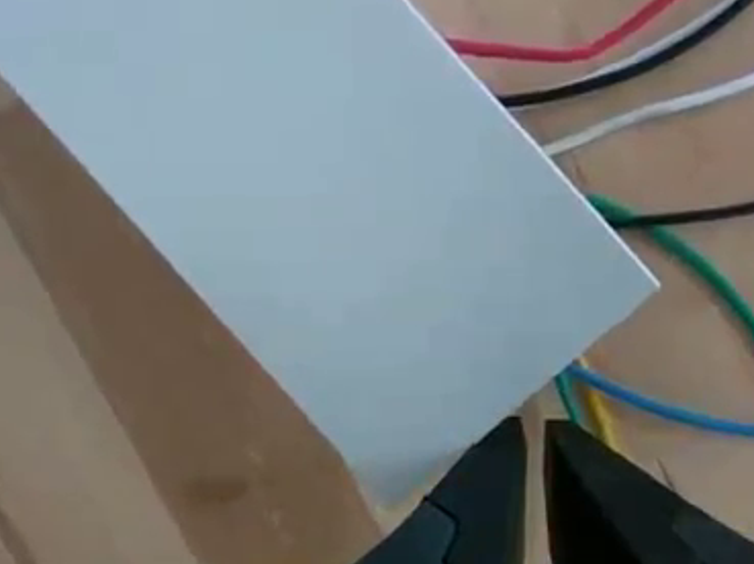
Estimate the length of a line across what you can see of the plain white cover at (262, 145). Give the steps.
True span: about 5.2 cm
Opposite edges: (153, 243), (413, 12)
Apparent span = sqrt((413 - 153)^2 + (243 - 12)^2) = 348 px
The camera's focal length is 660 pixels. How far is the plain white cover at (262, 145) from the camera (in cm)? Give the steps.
Depth = focal length * true span / apparent span = 660 * 5.2 / 348 = 9.9 cm
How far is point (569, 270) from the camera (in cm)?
10.0
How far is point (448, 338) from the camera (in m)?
0.102
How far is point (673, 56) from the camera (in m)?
0.132
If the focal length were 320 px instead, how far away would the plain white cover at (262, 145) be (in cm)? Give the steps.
Depth = focal length * true span / apparent span = 320 * 5.2 / 348 = 4.8 cm
